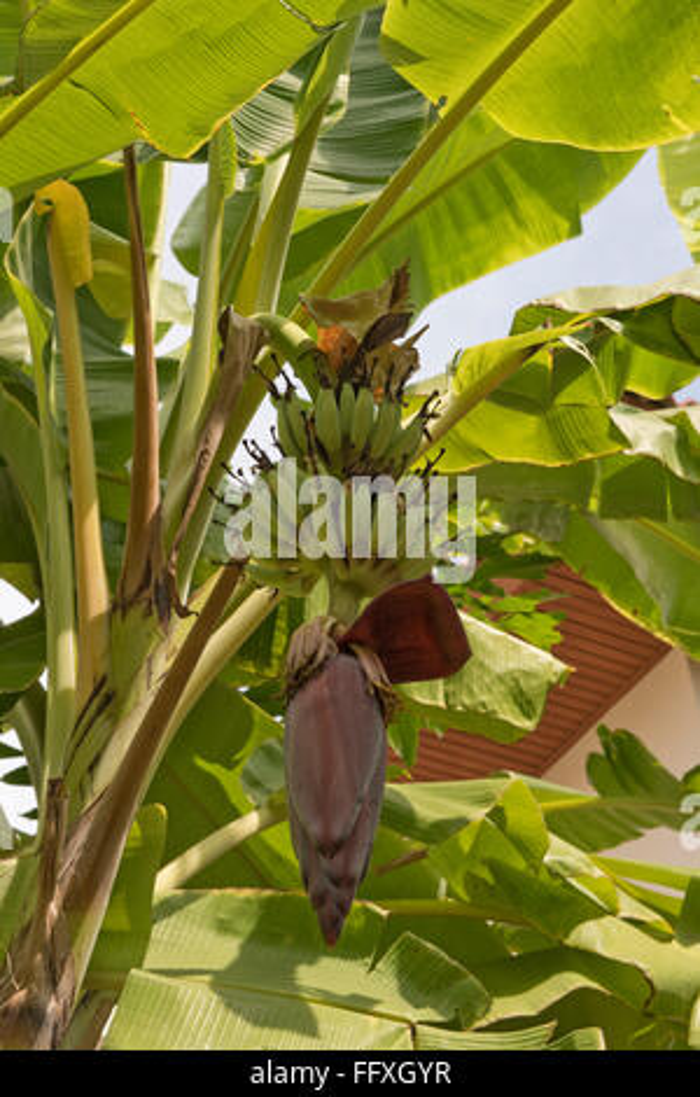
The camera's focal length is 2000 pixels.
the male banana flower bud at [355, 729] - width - 0.1 meters
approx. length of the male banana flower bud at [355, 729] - 0.3 meters
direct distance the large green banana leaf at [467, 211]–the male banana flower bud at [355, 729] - 1.5 meters
